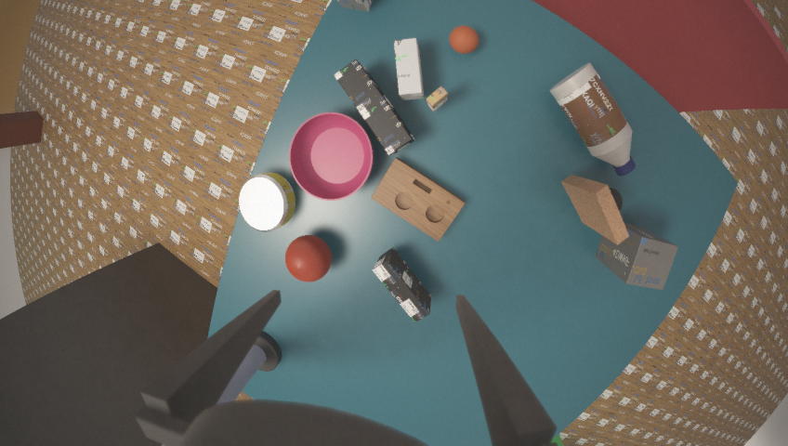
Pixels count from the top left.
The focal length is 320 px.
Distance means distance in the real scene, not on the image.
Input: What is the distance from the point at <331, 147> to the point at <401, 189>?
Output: 0.11 m
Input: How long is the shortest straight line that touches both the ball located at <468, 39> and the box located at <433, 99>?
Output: 0.06 m
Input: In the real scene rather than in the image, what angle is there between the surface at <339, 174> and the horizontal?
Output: 0°
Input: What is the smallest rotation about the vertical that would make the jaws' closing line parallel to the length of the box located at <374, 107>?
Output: 56°
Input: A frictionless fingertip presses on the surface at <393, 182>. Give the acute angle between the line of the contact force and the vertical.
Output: 0°
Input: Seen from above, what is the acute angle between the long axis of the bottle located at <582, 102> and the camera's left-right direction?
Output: 51°
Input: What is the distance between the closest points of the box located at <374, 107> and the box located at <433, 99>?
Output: 0.04 m
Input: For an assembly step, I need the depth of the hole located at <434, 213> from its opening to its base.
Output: 0.01 m
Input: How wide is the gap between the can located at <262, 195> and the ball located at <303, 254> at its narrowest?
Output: 0.03 m
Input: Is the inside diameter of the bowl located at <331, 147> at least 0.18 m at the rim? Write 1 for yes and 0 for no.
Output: 0
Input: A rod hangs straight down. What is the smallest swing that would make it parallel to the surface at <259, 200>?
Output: 90°
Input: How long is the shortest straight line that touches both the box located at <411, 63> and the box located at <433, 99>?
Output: 0.01 m
